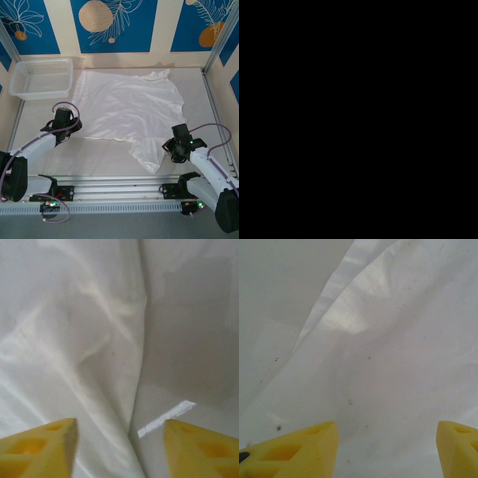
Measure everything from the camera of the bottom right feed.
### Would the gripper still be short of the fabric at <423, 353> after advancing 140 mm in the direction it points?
No.

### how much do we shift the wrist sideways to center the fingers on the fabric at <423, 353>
Right 33 mm.

